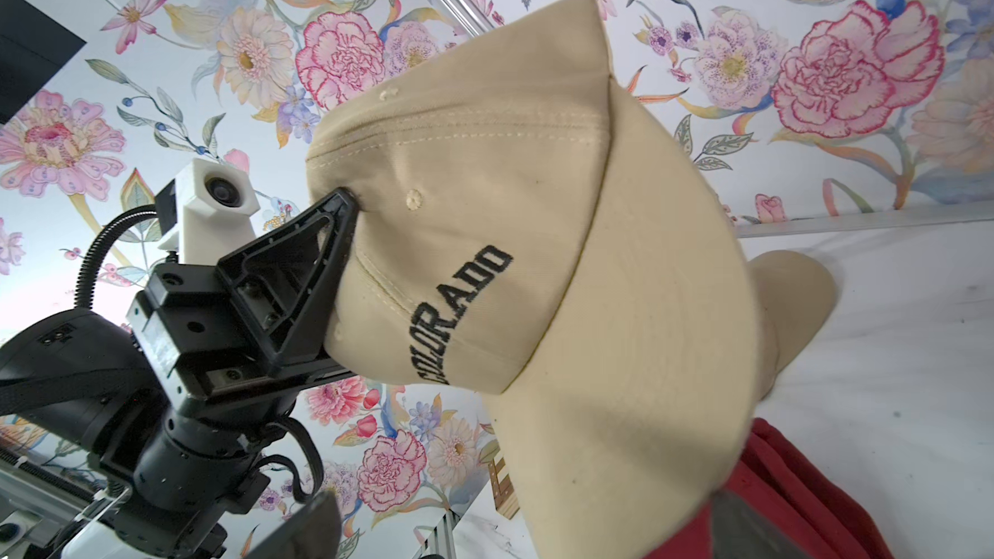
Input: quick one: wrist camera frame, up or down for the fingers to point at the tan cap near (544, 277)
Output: up
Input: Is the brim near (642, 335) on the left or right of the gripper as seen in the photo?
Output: right
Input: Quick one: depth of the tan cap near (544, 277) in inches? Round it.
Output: 5 inches
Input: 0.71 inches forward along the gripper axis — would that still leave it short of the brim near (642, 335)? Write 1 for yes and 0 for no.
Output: 1
